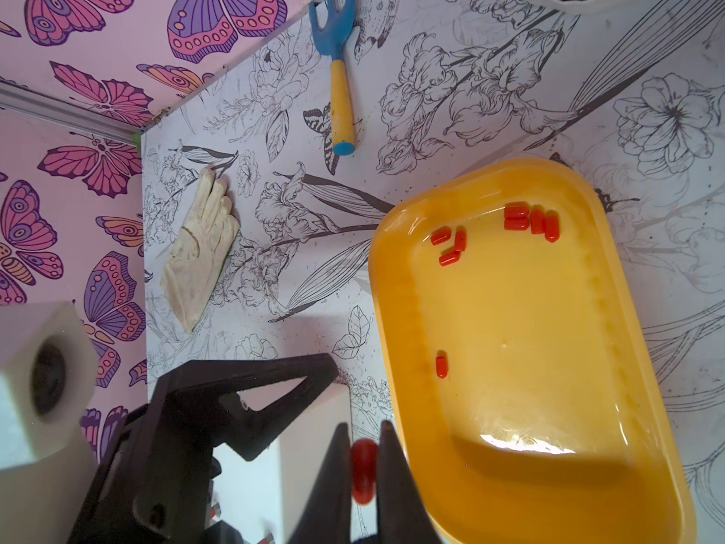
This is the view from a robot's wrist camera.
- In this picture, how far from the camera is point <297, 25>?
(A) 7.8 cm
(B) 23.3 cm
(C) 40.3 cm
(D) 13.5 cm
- (C) 40.3 cm
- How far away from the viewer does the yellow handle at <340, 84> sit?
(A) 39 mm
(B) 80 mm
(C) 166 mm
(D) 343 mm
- (D) 343 mm
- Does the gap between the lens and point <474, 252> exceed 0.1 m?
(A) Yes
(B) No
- (A) Yes
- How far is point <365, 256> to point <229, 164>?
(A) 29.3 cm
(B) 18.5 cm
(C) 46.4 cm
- (A) 29.3 cm
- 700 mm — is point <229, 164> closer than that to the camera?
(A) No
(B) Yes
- (B) Yes
